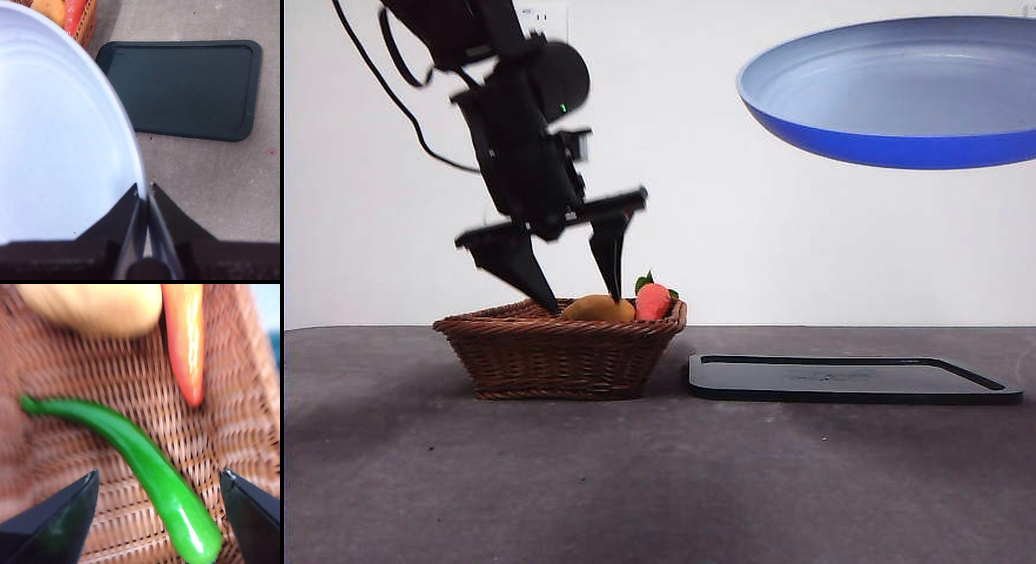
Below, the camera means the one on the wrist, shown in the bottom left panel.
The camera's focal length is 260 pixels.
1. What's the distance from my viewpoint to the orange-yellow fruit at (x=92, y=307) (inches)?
About 6.7 inches.
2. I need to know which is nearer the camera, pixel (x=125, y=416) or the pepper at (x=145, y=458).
Pretty sure it's the pepper at (x=145, y=458).
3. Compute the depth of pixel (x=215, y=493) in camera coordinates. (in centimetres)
About 20.7 centimetres from the camera.
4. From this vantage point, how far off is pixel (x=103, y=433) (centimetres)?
It's about 18.1 centimetres away.
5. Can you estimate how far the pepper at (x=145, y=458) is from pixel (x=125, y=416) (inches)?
Just about 1.9 inches.
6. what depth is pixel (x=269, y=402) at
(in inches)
The camera is 6.7 inches from pixel (x=269, y=402).
